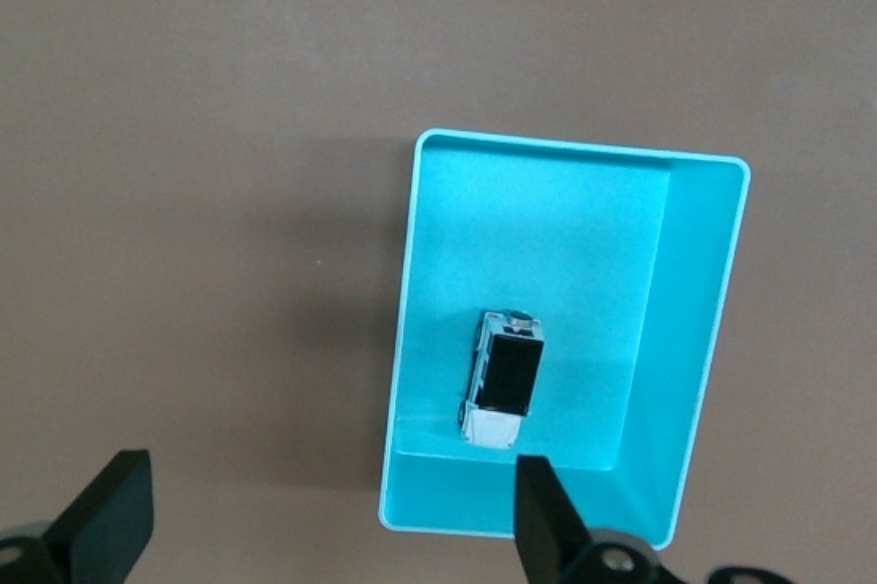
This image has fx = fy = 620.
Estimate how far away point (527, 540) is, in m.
0.135
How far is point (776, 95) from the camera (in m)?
0.527
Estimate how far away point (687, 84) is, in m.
0.526
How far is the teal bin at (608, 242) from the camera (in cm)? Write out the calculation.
Real span: about 25.5 cm
Edges: (399, 326), (711, 358)
Span in the image = sqrt((711 - 399)^2 + (358 - 326)^2) = 314 px
Distance from the camera = focal length * real span / span in the image = 620 * 25.5 / 314 = 50.4 cm
